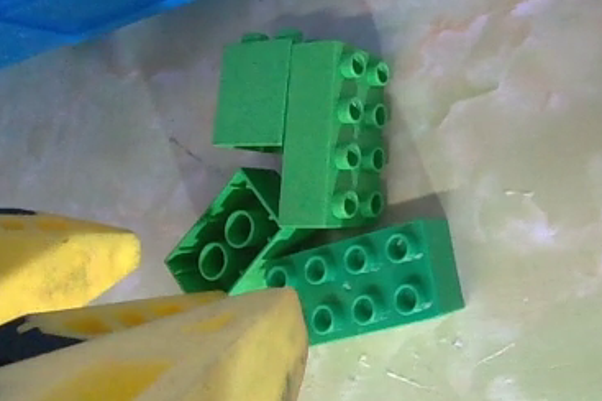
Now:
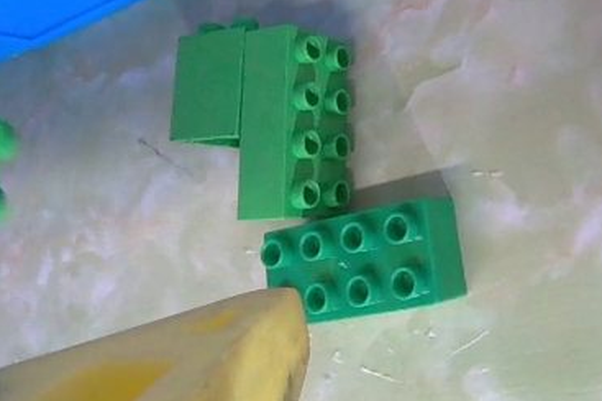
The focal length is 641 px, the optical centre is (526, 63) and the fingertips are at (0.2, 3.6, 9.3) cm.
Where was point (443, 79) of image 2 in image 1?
[479, 100]
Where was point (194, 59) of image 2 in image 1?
[239, 68]
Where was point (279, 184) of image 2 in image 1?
[321, 194]
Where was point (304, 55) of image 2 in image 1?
[349, 70]
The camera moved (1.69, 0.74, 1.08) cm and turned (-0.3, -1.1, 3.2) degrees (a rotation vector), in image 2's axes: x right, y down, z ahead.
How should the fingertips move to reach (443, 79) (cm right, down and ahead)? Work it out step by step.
Same point in image 1: (479, 100)
Lens distortion: small
With the camera's turn undone = (479, 100) rotated by (0.3, 1.1, -3.2) degrees = (493, 99)
Disparity in x = 493 - 443 = 50 px
Pixels from centre = 493 - 526 = -33 px
Depth = (focal length · move right - pixels from centre · move ahead) / disparity = (641 · 1.69 - (-33) · 1.08) / 50 = (1083.29 - (-35.64)) / 50 = 1118.93 / 50 = 22.4 cm
Right of the camera = (x - centre x) · depth / focal length = (443 - 526) · 22.4 / 641 = -2.9 cm
Down from the camera = (y - centre y) · depth / focal length = (79 - 63) · 22.4 / 641 = 0.6 cm
Offset = (right, down, depth) - fingertips = (-2.9, 0.6, 22.4) - (0.2, 3.6, 9.3) = (-3.1, -3.0, 13.1) cm
Between the fingers? no
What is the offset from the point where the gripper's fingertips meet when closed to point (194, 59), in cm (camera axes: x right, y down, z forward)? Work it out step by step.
Same point in image 1: (239, 68)
Lens distortion: small
With the camera's turn undone = (239, 68) rotated by (0.3, 1.1, -3.2) degrees = (254, 80)
Disparity in x = 254 - 194 = 60 px
Pixels from centre = 254 - 526 = -272 px
Depth = (focal length · move right - pixels from centre · move ahead) / disparity = (641 · 1.69 - (-272) · 1.08) / 60 = (1083.29 - (-293.76)) / 60 = 1377.05 / 60 = 23.0 cm
Right of the camera = (x - centre x) · depth / focal length = (194 - 526) · 23.0 / 641 = -11.9 cm
Down from the camera = (y - centre y) · depth / focal length = (59 - 63) · 23.0 / 641 = -0.1 cm
Offset = (right, down, depth) - fingertips = (-11.9, -0.1, 23.0) - (0.2, 3.6, 9.3) = (-12.1, -3.7, 13.7) cm
Between the fingers? no
